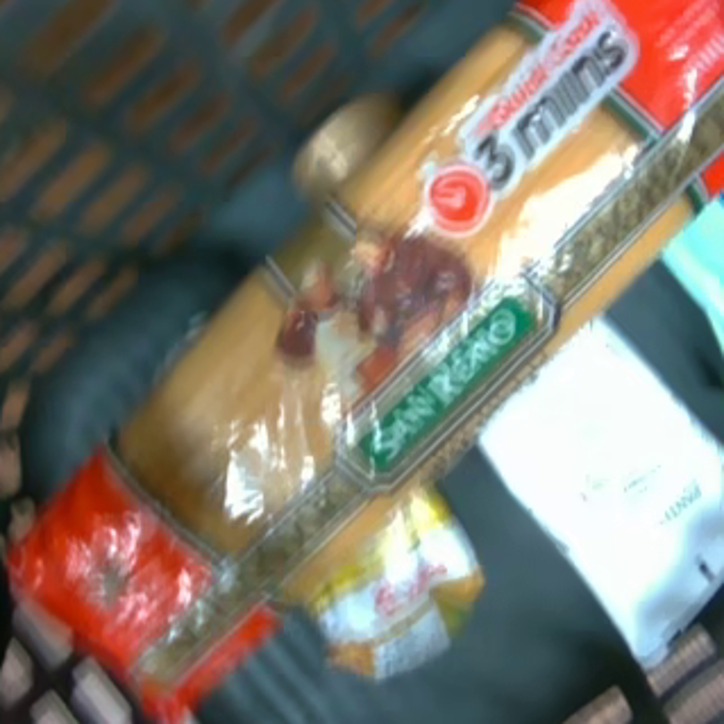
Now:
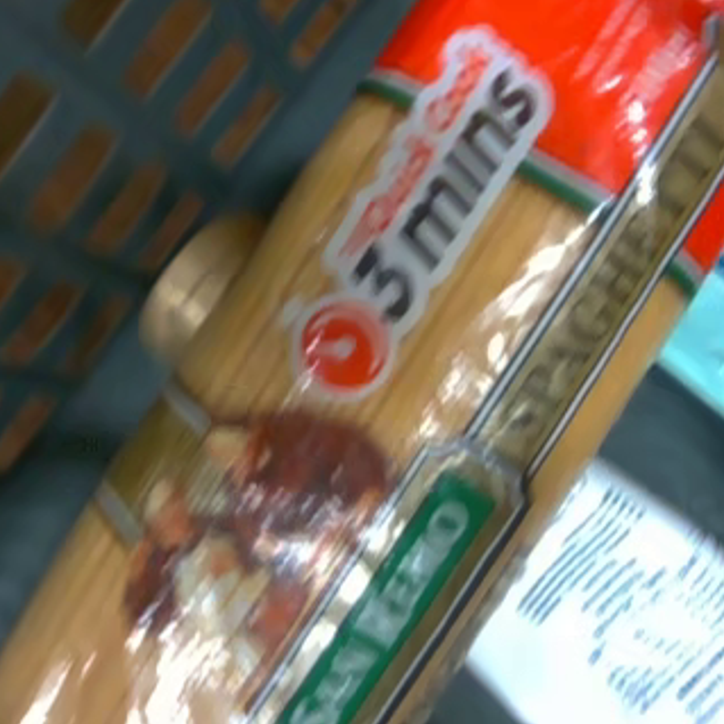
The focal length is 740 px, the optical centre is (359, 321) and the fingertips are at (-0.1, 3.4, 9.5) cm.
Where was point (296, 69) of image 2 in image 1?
out of view
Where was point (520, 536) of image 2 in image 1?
[546, 351]
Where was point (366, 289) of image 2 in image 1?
[482, 163]
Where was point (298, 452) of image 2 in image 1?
[413, 265]
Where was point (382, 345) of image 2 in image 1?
[484, 204]
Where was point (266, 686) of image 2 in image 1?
[361, 414]
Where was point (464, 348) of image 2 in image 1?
[538, 216]
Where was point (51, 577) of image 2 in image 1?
[219, 322]
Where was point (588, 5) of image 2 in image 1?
out of view
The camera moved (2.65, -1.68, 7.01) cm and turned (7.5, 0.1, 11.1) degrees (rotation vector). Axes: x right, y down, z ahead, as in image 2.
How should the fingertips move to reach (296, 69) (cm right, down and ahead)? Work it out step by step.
In image 1: out of view, so can't triangulate
Estimated depth ≈ 20.6 cm
Right of the camera = (x - centre x) × depth / focal length = (296 - 359) × 20.6 / 740 = -1.8 cm
Down from the camera = (y - centre y) × depth / focal length = (69 - 321) × 20.6 / 740 = -7.0 cm
From the fingertips = (right, down, depth) - fingertips = (-1.8, -7.0, 20.6) - (-0.1, 3.4, 9.5) = (-1.7, -10.4, 11.1) cm
Is that point where the fingertips would close? no
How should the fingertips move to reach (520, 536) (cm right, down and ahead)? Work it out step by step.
In image 1: (546, 351)
Lens distortion: small
Corrected for the turn = (546, 351) rotated by (-7.5, -0.1, -11.1) degrees = (558, 411)
Parallax in y = 411 - 536 = -125 px
Pixels from centre = 411 - 321 = 90 px
Depth = (focal length × move down - pixels from centre × move ahead) / parallax = (740 × (-1.68) - 90 × 7.01) / (-125) = (-1243.2 - 630.9) / (-125) = -1874.1 / (-125) = 15.0 cm
Right of the camera = (x - centre x) × depth / focal length = (520 - 359) × 15.0 / 740 = 3.3 cm
Down from the camera = (y - centre y) × depth / focal length = (536 - 321) × 15.0 / 740 = 4.4 cm
From the fingertips = (right, down, depth) - fingertips = (3.3, 4.4, 15.0) - (-0.1, 3.4, 9.5) = (3.4, 1.0, 5.5) cm
Is that point where the fingertips would close? no
